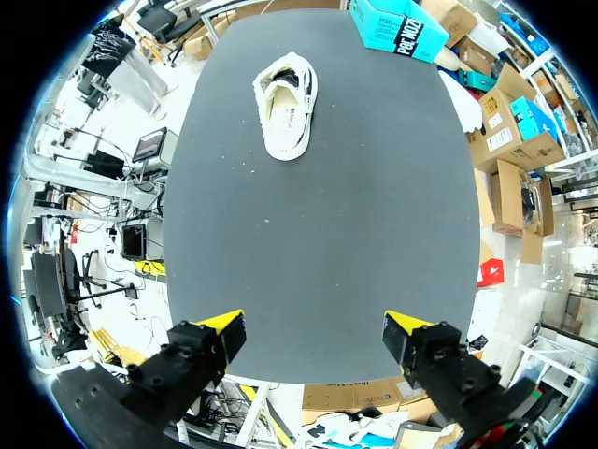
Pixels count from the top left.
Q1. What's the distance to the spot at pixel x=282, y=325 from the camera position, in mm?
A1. Roughly 327 mm

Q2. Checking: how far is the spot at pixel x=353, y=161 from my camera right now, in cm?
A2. Roughly 32.5 cm

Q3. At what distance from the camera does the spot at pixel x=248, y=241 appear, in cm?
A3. Roughly 32.8 cm

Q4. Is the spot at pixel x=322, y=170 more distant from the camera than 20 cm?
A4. Yes

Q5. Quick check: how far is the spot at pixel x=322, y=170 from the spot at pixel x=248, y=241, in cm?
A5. Roughly 17.9 cm

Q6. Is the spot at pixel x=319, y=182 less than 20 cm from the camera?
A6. No

